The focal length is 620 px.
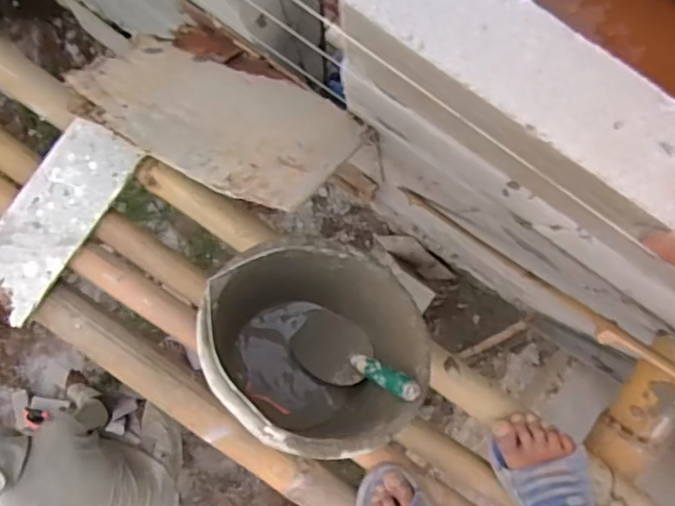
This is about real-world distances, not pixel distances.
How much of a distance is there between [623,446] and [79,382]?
2340 millimetres

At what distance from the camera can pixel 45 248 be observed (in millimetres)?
914

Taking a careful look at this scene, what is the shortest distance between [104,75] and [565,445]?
2.710 feet

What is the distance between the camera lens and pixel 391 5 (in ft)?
1.45

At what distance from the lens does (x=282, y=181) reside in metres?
0.79

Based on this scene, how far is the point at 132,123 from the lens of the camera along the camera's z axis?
77.6 cm

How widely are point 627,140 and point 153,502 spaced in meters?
2.50

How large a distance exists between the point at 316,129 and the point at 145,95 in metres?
0.24

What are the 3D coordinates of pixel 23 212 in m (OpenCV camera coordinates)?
(-0.467, -0.061, 0.914)

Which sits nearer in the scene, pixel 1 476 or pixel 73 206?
pixel 73 206

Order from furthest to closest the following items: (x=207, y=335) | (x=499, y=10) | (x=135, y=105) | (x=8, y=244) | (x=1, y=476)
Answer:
(x=1, y=476), (x=8, y=244), (x=135, y=105), (x=207, y=335), (x=499, y=10)

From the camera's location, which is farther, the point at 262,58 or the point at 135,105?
the point at 262,58

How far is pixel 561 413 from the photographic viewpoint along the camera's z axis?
2.67m

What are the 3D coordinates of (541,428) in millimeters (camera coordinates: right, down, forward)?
(293, 252, 904)

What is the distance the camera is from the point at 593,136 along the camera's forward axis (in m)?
0.44

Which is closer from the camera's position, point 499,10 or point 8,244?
point 499,10

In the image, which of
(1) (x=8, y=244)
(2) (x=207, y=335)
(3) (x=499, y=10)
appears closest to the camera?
(3) (x=499, y=10)

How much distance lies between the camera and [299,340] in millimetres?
947

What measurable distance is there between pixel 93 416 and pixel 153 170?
1.81 metres

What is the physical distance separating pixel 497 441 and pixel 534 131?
600 mm

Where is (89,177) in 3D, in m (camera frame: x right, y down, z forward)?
(-0.372, -0.112, 0.924)

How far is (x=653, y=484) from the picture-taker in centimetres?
196.2

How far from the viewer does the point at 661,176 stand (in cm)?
44.2
